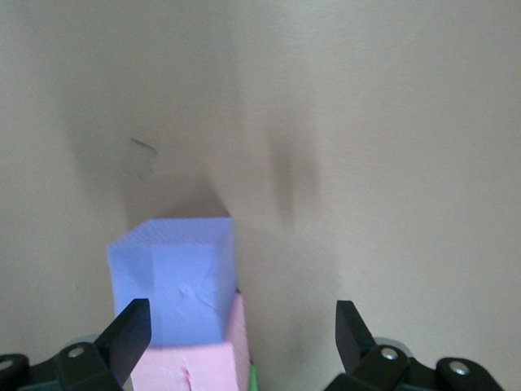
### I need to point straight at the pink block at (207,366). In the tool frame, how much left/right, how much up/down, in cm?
It's 2.2cm left and 3.5cm down.

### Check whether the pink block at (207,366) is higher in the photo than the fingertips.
Nope.

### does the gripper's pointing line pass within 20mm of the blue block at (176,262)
nope

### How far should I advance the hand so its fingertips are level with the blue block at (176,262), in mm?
6mm ahead.

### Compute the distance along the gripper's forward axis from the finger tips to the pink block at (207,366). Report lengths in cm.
The pink block at (207,366): 1.1cm.

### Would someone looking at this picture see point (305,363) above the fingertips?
Nope.

